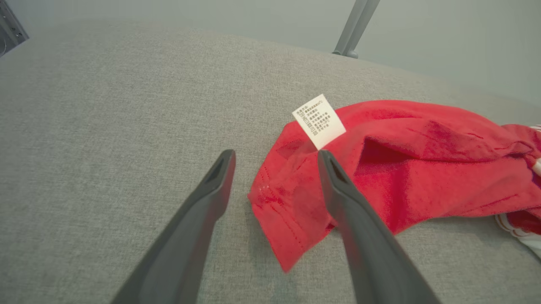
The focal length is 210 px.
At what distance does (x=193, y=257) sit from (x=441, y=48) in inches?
33.93

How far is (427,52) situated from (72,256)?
886 mm

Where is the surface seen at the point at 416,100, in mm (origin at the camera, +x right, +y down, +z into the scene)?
(208, -64, 289)

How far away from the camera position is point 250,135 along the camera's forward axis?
0.632 feet

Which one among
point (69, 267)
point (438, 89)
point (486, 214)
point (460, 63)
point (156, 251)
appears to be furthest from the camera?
point (460, 63)

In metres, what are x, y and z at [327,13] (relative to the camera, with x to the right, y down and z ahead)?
(0.154, -0.356, 0.549)

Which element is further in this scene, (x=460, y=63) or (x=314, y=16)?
(x=460, y=63)

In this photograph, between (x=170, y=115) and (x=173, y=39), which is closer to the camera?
(x=170, y=115)

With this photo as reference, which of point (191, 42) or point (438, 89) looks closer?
point (191, 42)

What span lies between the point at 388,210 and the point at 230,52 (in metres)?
0.26

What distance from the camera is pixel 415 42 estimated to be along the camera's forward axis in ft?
2.02

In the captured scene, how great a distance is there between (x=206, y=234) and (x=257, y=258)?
80 mm

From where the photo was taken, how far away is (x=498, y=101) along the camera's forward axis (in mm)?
371

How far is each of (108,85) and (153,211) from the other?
0.15 m

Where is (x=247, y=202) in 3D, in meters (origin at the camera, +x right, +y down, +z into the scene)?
(-0.017, 0.043, 0.156)

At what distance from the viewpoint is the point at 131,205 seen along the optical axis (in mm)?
141

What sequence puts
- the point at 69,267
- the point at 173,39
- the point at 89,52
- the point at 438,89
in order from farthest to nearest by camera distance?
the point at 438,89, the point at 173,39, the point at 89,52, the point at 69,267

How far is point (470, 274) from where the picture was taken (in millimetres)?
157

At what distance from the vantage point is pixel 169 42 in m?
0.27

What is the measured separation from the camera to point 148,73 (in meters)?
0.22

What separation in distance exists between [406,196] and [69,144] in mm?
259

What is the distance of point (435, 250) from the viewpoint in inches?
6.39

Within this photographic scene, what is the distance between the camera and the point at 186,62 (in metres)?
0.25
